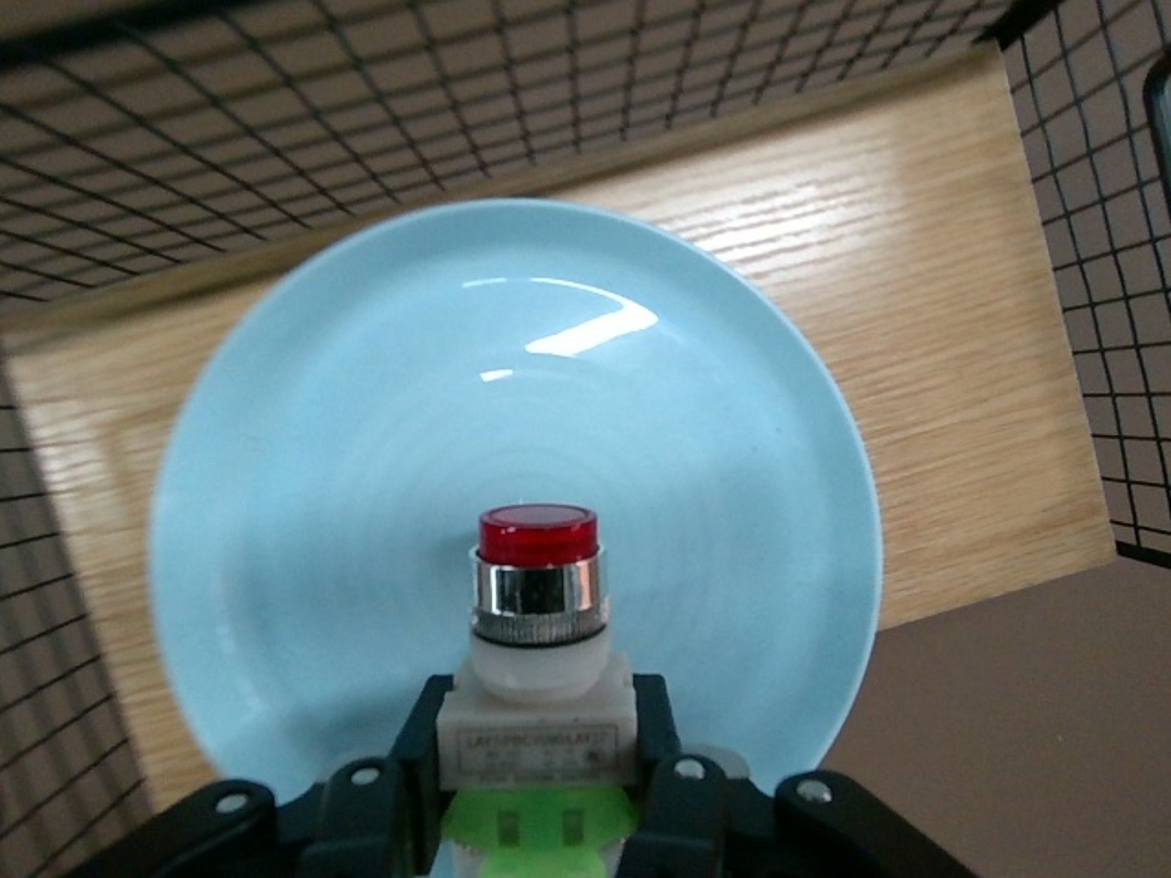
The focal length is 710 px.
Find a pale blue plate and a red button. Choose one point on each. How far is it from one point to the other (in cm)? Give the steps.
Pale blue plate: pixel (469, 357), depth: about 19.1 cm
Red button: pixel (531, 535), depth: about 13.6 cm
Gap across the image: about 4.6 cm
Depth gap = 19.1 - 13.6 = 5.5 cm
Total distance = sqrt(gap across the image^2 + depth gap^2) = sqrt(4.6^2 + 5.5^2) = 7.2 cm
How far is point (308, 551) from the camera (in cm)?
19.2
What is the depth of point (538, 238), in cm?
18.3
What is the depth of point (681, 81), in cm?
16.9
